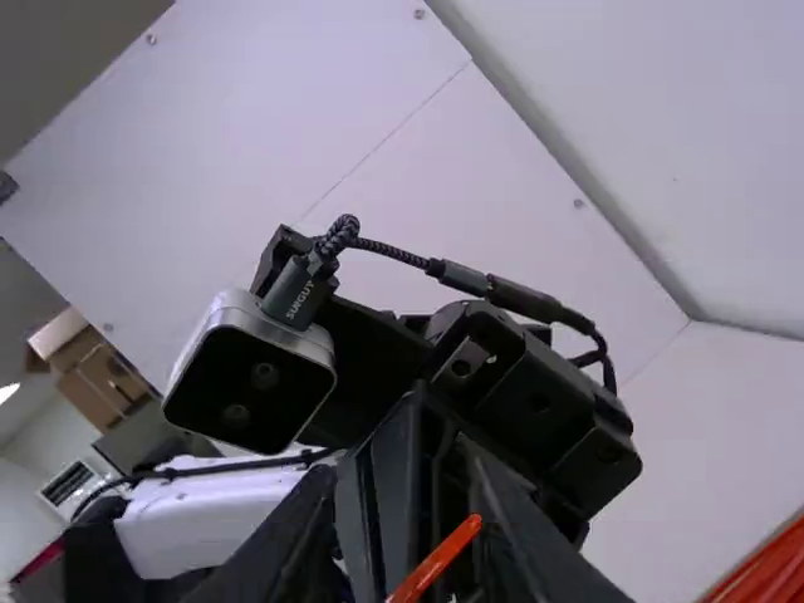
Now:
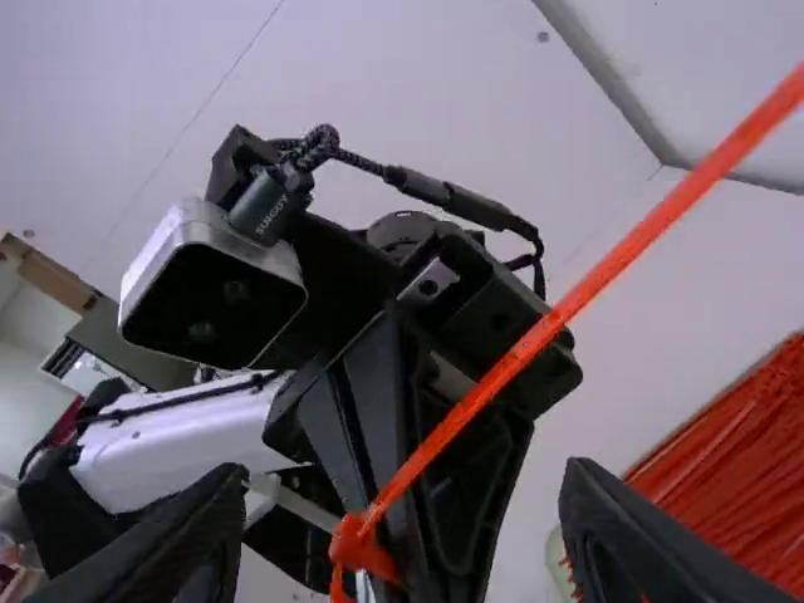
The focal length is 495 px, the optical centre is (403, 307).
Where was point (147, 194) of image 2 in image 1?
hidden
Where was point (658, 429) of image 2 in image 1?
[711, 571]
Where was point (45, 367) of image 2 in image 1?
[46, 491]
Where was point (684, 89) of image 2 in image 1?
[705, 252]
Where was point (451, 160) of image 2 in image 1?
hidden
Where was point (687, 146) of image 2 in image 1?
[712, 303]
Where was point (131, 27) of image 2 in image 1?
[240, 170]
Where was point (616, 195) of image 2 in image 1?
[647, 345]
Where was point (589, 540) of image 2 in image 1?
on the gripper
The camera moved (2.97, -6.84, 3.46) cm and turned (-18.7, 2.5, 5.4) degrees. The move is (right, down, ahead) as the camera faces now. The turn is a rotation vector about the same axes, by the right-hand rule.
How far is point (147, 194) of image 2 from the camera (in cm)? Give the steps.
In image 1: hidden, so can't triangulate
Depth ≈ 73.3 cm
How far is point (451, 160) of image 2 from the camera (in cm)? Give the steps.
In image 1: hidden, so can't triangulate
Depth ≈ 77.5 cm
